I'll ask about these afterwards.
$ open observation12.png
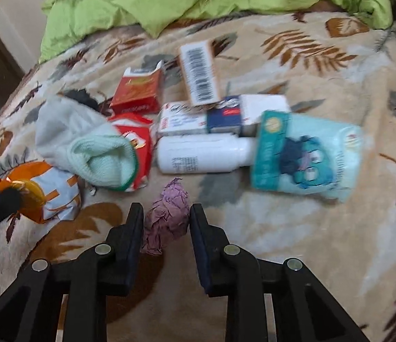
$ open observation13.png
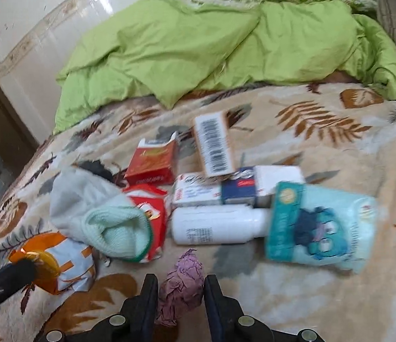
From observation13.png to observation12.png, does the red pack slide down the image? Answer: no
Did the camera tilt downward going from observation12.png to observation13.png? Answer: no
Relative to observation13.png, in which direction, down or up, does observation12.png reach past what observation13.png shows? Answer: down
